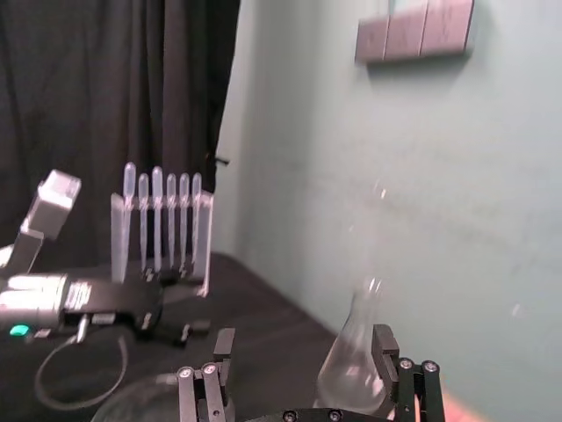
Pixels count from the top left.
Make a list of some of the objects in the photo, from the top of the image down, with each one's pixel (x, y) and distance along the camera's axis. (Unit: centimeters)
- wall switch box: [447, 30], 64.1 cm
- wall switch box: [405, 34], 71.2 cm
- wall switch box: [371, 35], 78.1 cm
- black curtain: [89, 89], 104.7 cm

